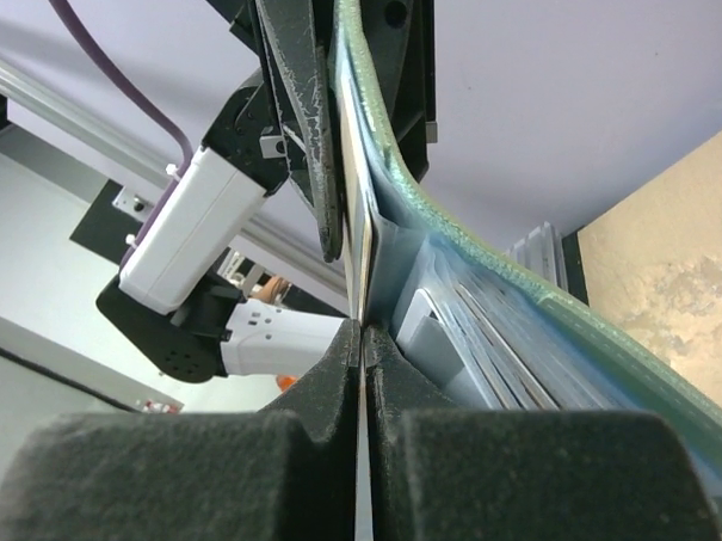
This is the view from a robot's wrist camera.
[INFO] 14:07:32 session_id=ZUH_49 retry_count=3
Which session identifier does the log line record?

The log line records the session identifier ZUH_49.

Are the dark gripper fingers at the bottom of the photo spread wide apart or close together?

The tips of the gripper fingers are close together.

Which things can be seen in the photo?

A robot arm, dark gripper fingers, a cable, a green-rimmed container with translucent sheets, and a tan surface.

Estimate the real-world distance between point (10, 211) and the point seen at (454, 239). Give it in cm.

325.2 centimeters

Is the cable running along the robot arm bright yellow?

No, it is purple.

